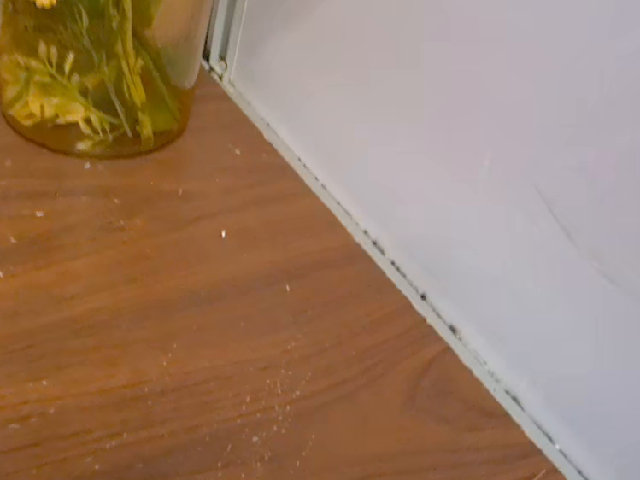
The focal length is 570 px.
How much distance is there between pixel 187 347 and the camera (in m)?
0.28

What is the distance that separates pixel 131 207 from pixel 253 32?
0.738 ft

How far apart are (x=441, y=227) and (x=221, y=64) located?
26.4 cm

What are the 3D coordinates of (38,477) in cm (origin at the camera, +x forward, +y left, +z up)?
(20.9, 11.1, -8.9)

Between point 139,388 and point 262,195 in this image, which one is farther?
point 262,195

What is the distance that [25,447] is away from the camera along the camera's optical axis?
8.48 inches

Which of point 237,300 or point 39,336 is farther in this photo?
point 237,300

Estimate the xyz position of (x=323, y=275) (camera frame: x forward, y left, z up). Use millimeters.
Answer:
(358, 2, -19)

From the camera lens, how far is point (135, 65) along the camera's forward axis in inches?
13.73

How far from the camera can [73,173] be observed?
0.35m

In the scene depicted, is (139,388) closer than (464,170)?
Yes

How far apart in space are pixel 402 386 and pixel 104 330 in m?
0.15

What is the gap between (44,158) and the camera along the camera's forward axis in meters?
0.36

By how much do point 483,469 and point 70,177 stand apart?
0.893ft

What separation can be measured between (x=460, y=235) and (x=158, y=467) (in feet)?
0.74

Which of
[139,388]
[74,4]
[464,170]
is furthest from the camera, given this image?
[464,170]

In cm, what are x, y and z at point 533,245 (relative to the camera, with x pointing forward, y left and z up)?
(35.1, -10.3, -0.2)

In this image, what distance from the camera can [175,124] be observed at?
403 mm

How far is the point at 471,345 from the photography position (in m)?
0.36

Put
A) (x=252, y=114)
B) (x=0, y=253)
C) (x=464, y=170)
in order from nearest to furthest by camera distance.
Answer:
(x=0, y=253) → (x=464, y=170) → (x=252, y=114)

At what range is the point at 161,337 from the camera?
28.2cm

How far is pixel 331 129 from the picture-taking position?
0.45m

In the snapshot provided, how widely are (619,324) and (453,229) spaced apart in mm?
94
